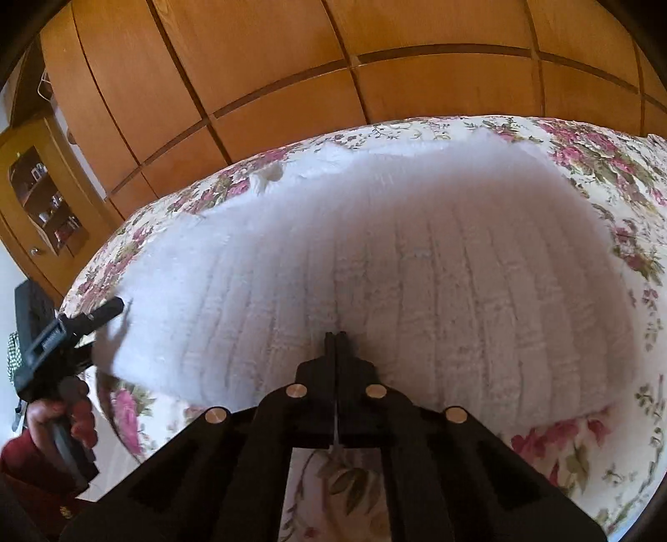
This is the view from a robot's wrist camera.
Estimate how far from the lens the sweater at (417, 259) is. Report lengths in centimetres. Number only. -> 13.9
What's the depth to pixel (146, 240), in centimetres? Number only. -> 41.5
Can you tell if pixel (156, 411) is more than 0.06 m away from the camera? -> yes
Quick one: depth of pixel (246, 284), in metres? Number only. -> 0.173
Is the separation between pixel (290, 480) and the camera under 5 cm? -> no
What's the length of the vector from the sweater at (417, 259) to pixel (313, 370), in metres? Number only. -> 0.087
